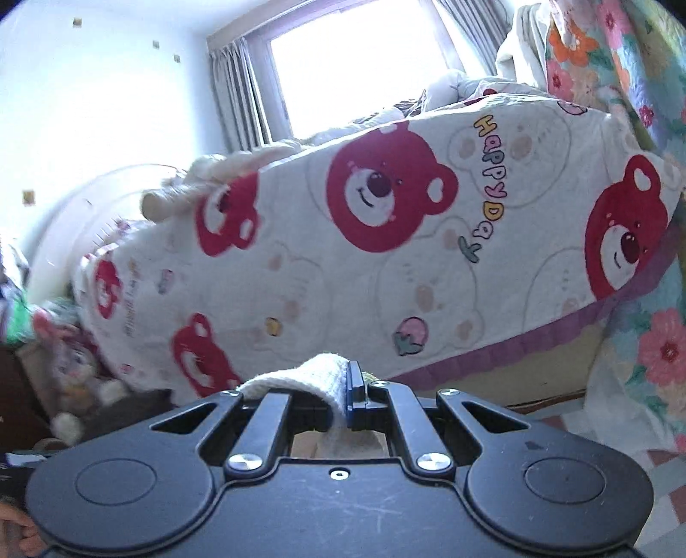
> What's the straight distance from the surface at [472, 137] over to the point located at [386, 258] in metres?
Somewhere around 0.265 m.
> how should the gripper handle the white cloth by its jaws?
pinch a fold gently and lift slowly
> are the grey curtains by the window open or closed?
open
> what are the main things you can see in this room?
bed with a bear-print cover, window, curtains, plush toy, gripper
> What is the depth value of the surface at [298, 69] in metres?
Roughly 2.466 m from the viewpoint.
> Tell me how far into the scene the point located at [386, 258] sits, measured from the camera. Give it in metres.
That's 0.551 m.
